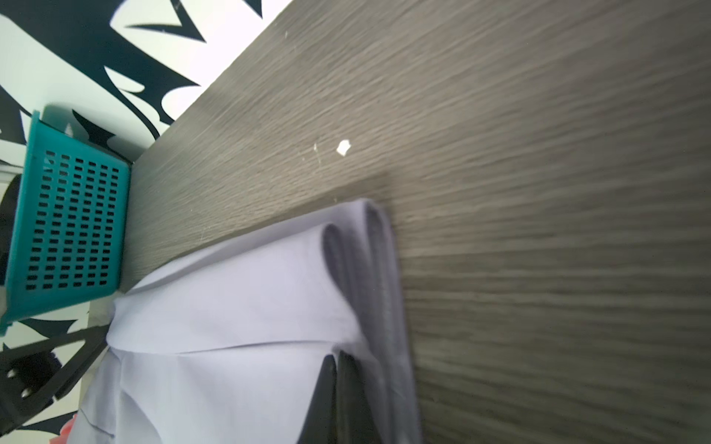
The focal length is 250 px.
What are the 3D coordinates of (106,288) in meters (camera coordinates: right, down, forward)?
(-0.342, 0.087, 0.364)

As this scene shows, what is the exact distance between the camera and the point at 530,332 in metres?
0.068

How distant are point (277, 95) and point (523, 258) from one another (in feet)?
0.510

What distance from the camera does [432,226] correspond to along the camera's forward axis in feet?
0.289

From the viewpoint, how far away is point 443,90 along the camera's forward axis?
0.299ft

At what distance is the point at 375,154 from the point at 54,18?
320mm

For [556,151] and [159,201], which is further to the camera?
[159,201]

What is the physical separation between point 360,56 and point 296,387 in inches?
5.76

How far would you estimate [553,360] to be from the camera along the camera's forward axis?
0.064 m

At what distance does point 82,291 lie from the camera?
340mm

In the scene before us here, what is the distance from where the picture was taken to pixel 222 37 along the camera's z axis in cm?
23.2

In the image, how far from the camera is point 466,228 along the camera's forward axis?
0.266 ft

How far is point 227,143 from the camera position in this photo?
0.200 m

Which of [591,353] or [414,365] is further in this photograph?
[414,365]

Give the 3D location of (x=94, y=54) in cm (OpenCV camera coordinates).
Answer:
(-25.2, -16.4, 25.5)

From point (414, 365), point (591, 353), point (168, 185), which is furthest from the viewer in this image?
point (168, 185)

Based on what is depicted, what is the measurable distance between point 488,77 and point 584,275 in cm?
6.2
